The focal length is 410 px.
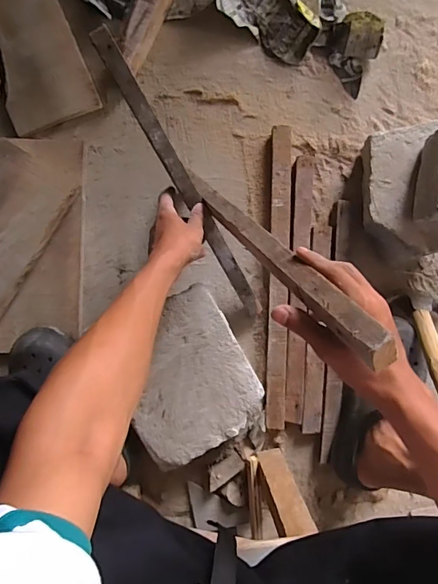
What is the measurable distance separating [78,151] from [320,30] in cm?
45.9

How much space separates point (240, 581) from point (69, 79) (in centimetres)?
75.2

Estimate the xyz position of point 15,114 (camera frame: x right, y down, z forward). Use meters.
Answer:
(-0.339, -0.295, 0.697)

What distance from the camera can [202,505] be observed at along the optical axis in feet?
2.251

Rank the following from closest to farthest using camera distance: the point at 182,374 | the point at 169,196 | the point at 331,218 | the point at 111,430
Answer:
the point at 111,430
the point at 169,196
the point at 182,374
the point at 331,218

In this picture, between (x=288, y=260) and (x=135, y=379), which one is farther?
(x=288, y=260)

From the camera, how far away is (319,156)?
712 mm

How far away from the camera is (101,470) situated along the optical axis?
290 mm

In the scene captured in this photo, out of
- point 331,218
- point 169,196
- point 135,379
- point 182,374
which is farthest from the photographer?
point 331,218

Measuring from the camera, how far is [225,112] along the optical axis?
0.715 m

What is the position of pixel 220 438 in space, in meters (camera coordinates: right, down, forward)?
(0.003, 0.223, 0.629)

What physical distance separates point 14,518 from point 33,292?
50.3 cm

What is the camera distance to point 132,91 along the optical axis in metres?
0.507

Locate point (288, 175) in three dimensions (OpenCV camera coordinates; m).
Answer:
(0.115, -0.194, 0.687)

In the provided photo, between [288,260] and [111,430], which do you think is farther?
[288,260]

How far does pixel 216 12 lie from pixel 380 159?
37.2cm

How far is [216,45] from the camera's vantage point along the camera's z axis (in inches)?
28.10

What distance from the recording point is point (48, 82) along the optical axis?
69.7cm

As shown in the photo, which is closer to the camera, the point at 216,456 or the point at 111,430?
the point at 111,430

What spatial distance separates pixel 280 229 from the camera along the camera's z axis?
684 mm

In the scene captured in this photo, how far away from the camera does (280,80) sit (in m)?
0.715

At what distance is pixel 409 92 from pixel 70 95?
0.584m

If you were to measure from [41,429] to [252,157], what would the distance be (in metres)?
0.565
